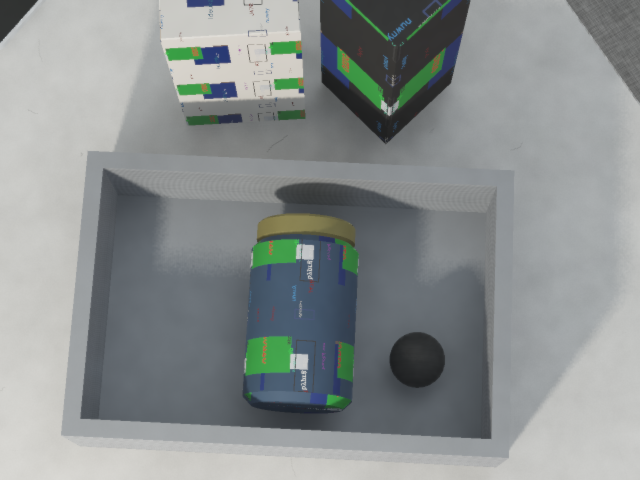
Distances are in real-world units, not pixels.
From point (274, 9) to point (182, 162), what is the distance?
0.14 metres

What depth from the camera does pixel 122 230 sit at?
3.438 feet

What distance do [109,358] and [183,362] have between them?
0.178 feet

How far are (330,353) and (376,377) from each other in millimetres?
78

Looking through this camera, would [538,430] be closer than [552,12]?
Yes

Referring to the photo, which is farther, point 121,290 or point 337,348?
point 121,290

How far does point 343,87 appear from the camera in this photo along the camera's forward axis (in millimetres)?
1039

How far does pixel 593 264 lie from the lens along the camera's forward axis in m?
1.04

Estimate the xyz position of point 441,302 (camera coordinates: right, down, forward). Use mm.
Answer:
(89, 46, 1033)

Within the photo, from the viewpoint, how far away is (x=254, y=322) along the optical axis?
3.181ft

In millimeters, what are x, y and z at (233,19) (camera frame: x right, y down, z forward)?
(-56, -142, 904)

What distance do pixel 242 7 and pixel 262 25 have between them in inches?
0.71

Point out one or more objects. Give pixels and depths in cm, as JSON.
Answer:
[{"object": "ball", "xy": [417, 359], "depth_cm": 98.3}]

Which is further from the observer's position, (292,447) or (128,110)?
(128,110)

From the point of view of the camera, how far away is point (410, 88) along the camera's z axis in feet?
3.23

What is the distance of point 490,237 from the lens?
1.01m

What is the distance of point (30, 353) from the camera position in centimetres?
102.9

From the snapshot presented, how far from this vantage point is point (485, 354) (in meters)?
1.00
